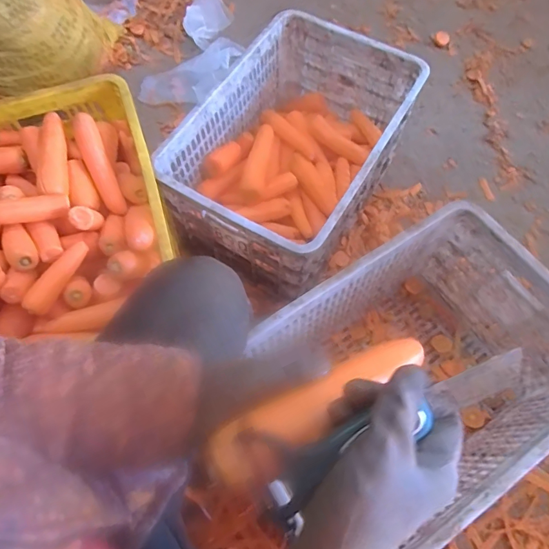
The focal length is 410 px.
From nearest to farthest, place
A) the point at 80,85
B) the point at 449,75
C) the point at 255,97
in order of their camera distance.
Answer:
the point at 80,85 < the point at 255,97 < the point at 449,75

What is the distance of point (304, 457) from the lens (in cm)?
25.9

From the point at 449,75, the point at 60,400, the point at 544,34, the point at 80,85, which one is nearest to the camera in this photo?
the point at 60,400

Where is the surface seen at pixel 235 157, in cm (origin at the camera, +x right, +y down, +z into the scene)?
(-8.7, -25.8, 90.8)

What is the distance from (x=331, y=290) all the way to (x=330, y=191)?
359mm

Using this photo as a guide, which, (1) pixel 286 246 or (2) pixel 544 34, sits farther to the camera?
(2) pixel 544 34

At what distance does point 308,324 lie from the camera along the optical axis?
70.9 centimetres

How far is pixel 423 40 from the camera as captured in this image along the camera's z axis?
4.315 feet

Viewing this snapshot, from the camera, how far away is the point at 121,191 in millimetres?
749

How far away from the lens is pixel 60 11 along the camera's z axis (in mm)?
1003

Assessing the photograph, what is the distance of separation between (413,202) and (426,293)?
0.259m

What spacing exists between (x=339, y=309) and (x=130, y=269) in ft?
1.215

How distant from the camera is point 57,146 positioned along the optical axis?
70.4cm

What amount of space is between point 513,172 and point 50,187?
110.7 cm

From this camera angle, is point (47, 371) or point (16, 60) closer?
point (47, 371)

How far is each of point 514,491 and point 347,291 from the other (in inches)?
20.48

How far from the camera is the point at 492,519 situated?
0.763m

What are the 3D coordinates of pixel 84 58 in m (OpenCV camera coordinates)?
(-0.510, -0.580, 1.108)

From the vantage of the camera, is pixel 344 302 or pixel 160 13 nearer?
pixel 344 302

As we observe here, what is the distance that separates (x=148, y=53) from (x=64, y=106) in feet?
1.998

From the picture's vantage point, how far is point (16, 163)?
0.766m

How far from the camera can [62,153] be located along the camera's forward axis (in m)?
0.710

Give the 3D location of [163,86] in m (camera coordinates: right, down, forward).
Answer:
(-0.325, -0.549, 1.207)
